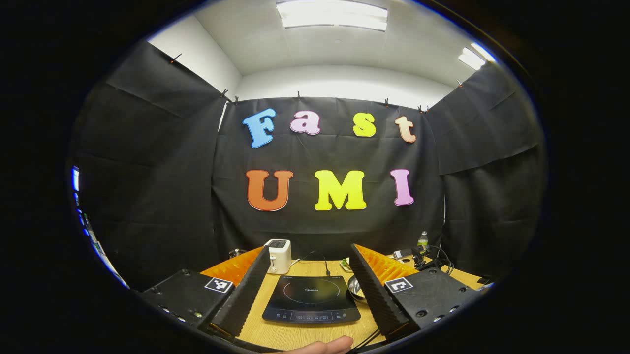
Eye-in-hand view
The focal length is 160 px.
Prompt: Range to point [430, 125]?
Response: 107.5 centimeters, roughly.

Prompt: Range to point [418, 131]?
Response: 106.5 centimeters, roughly.

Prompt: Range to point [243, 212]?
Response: 98.6 centimeters, roughly.

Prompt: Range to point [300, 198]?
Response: 106.4 centimeters, roughly.

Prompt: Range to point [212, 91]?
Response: 99.9 centimeters, roughly.

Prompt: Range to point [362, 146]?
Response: 115.7 centimeters, roughly.

